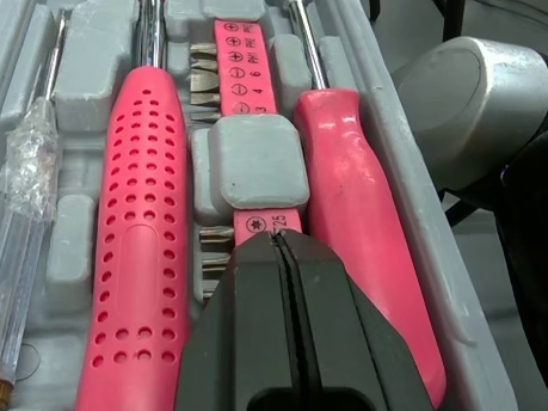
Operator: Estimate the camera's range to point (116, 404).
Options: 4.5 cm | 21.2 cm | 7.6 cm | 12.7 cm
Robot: 7.6 cm
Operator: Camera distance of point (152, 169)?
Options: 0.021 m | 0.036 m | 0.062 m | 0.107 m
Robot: 0.107 m
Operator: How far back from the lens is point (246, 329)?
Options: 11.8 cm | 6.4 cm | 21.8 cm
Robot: 6.4 cm
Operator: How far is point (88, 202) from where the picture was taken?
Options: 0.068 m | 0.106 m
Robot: 0.106 m
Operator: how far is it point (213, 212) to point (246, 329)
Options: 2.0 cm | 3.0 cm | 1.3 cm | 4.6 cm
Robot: 4.6 cm
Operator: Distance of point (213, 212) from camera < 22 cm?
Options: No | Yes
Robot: Yes
